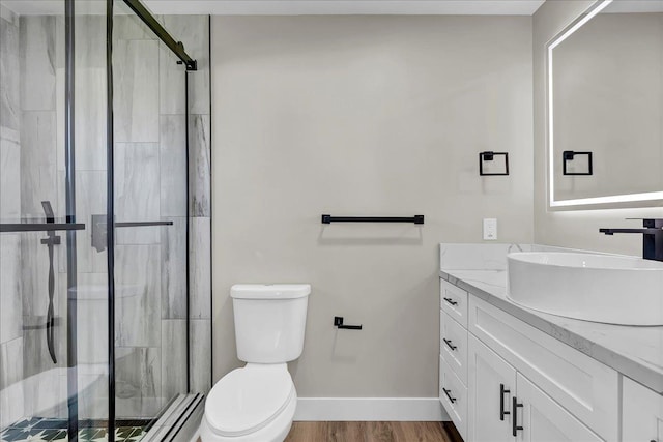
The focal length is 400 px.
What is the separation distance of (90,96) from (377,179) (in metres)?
1.40

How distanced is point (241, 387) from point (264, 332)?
355mm

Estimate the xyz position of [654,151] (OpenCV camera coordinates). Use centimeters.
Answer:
(115, -25, 142)

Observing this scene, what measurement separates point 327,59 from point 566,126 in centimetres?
127

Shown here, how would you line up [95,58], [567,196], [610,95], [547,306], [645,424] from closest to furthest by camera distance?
[645,424] < [547,306] < [95,58] < [610,95] < [567,196]

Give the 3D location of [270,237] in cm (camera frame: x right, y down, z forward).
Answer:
(-34, 9, 223)

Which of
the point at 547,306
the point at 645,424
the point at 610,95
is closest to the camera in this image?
the point at 645,424

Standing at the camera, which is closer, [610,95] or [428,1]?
[610,95]

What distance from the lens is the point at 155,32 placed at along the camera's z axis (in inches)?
70.8

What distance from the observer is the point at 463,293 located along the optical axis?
182 centimetres

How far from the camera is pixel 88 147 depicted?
132 cm

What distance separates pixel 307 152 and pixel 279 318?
0.91 meters

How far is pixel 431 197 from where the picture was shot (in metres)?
2.23

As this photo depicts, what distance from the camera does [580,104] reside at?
1.81 m

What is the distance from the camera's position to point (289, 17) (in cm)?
222

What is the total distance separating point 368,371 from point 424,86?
1.63 meters

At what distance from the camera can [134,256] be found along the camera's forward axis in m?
1.65

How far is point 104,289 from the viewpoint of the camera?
55.7 inches

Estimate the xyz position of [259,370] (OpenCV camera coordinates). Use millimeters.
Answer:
(-345, 716, 1912)

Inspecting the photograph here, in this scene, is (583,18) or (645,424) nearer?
(645,424)

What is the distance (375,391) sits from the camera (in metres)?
2.24

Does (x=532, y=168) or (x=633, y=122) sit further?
(x=532, y=168)

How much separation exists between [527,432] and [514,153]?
4.93 feet
